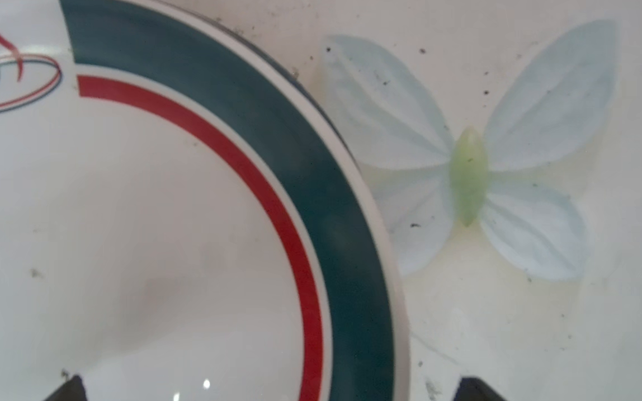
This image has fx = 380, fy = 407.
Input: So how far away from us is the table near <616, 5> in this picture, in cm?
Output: It's roughly 14 cm from the lens.
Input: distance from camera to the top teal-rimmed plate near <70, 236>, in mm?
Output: The camera is 103 mm from the top teal-rimmed plate near <70, 236>.
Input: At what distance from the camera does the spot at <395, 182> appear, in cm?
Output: Estimated at 14 cm.
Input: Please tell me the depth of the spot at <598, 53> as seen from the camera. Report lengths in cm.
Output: Around 15 cm.
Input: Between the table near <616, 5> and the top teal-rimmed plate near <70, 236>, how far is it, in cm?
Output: Estimated: 20 cm.
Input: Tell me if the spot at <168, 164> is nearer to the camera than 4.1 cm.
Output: No.
